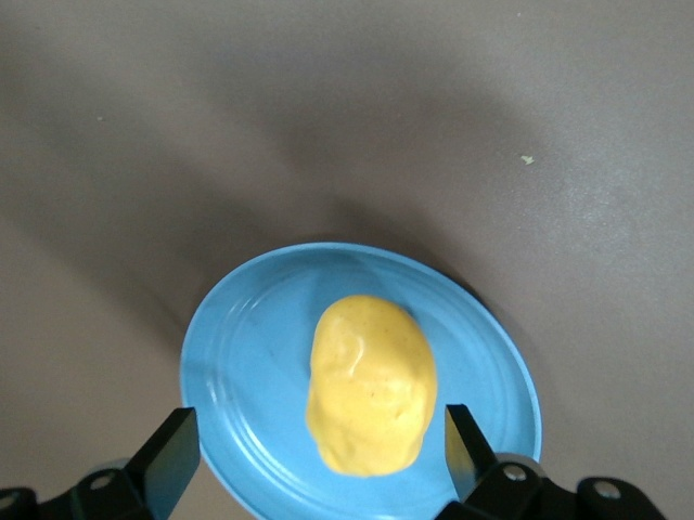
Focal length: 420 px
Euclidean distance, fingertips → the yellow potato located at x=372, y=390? Around 2.7 centimeters
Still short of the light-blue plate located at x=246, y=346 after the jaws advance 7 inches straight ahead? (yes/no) No
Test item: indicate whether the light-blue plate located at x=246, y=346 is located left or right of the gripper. Left
